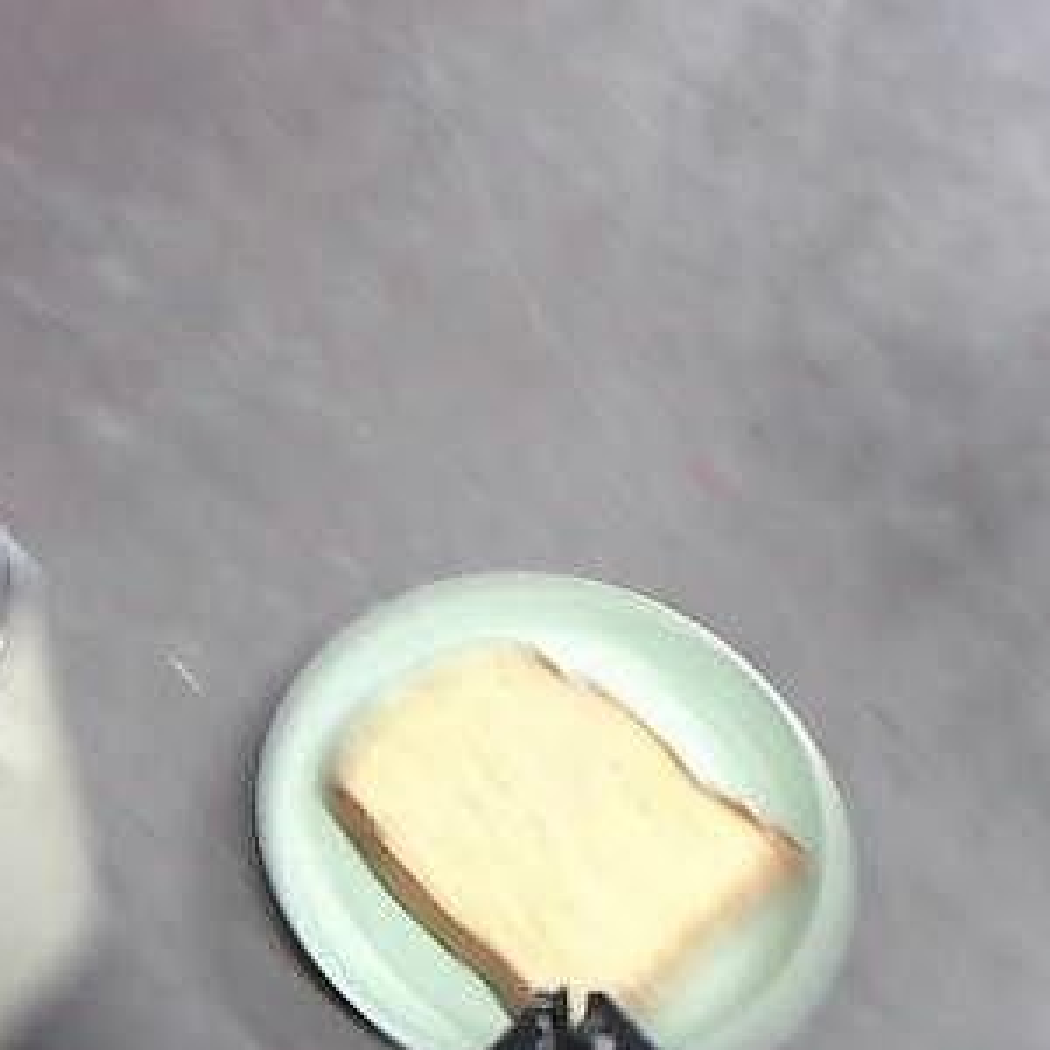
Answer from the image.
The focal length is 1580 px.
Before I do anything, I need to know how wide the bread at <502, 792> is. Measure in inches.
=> 5.7 inches
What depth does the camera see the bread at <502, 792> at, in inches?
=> 21.9 inches
